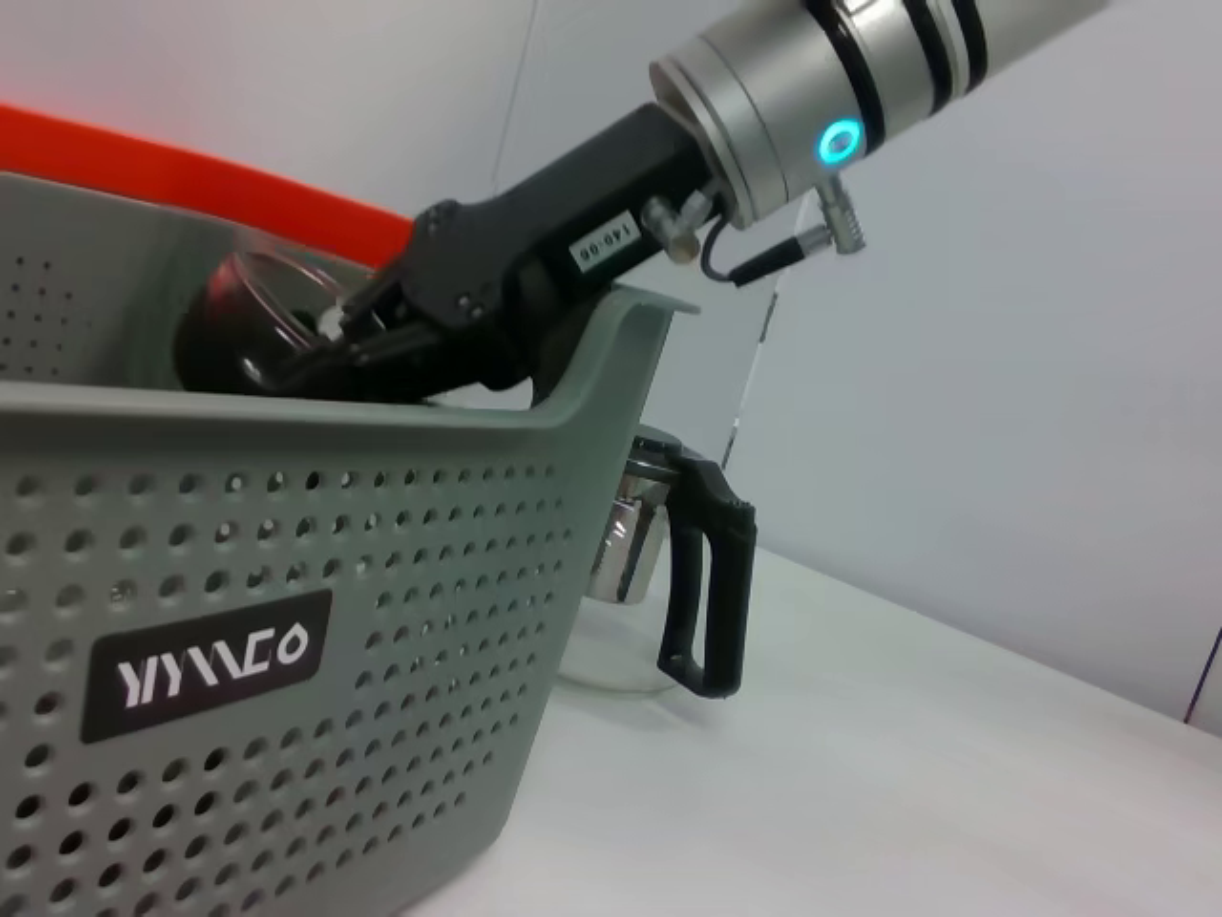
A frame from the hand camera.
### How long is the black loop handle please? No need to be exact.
approximately 11 centimeters

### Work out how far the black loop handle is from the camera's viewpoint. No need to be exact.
approximately 53 centimeters

